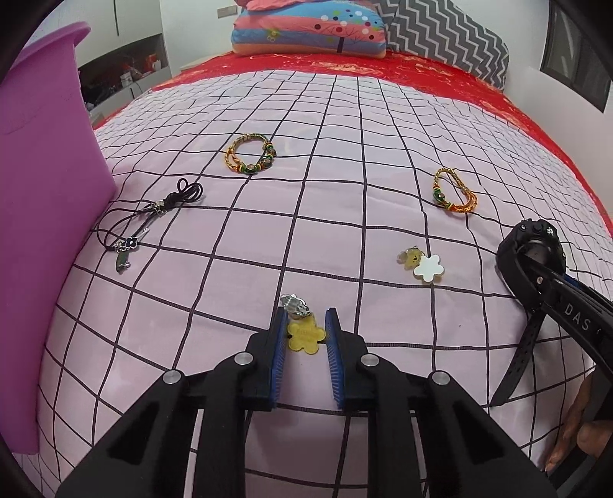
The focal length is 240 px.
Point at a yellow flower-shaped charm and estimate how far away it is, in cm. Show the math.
Pixel: (305, 332)
Edge pixels: (306, 316), (307, 353)
Size in pixels = √((307 − 306)² + (353 − 316)²) = 37 px
Real size ≈ 1.9 cm
Depth = focal length × real size / size in pixels = 240 × 1.9 / 37 = 12.3 cm
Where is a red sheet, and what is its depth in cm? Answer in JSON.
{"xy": [426, 75], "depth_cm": 61.2}
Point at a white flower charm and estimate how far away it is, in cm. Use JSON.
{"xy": [428, 267], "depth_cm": 13.5}
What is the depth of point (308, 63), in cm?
54.5
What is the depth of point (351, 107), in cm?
28.5
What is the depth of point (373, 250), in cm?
14.3
